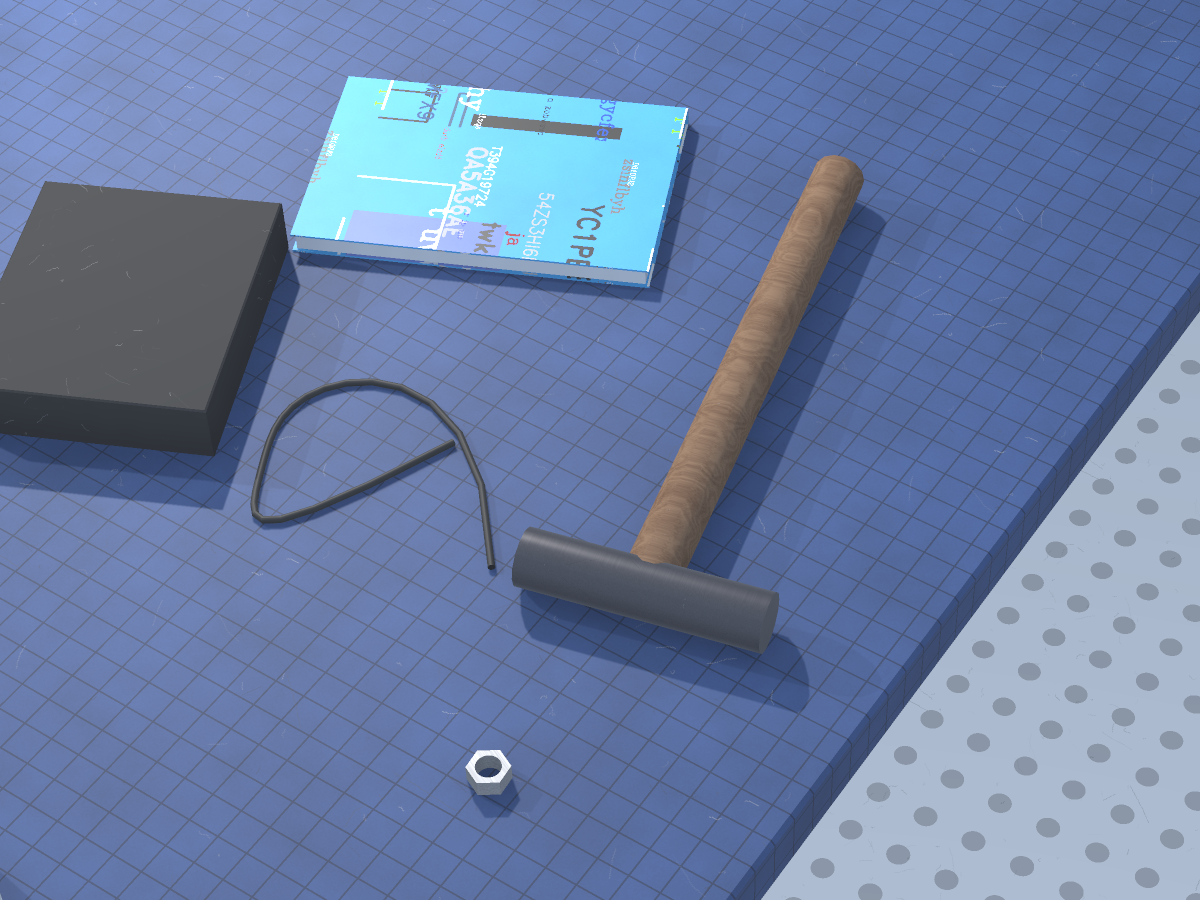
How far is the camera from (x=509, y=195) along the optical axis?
133.8 centimetres

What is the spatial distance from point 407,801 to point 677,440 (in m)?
0.224

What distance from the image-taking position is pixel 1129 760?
202.0 cm

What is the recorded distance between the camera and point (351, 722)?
1.141 m

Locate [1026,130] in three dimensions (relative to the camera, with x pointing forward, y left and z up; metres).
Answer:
(1.375, -0.211, 0.158)

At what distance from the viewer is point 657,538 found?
3.836 ft

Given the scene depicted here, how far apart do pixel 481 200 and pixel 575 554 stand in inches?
9.57

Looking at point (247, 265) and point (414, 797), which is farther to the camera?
point (247, 265)

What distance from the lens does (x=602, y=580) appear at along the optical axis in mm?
1158

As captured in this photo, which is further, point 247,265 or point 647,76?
point 647,76

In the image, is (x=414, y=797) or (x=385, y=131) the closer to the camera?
(x=414, y=797)

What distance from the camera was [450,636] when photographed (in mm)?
1170

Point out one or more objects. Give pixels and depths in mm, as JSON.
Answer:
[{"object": "box", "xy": [134, 315], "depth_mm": 1263}, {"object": "book", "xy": [494, 181], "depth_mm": 1345}]

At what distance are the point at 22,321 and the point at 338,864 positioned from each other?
1.055 feet

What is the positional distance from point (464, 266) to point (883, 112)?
9.13 inches

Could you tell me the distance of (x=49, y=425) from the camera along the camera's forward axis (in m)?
1.246

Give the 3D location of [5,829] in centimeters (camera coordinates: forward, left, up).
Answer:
(111.0, 23.8, -15.2)

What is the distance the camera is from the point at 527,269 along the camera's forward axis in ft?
4.315
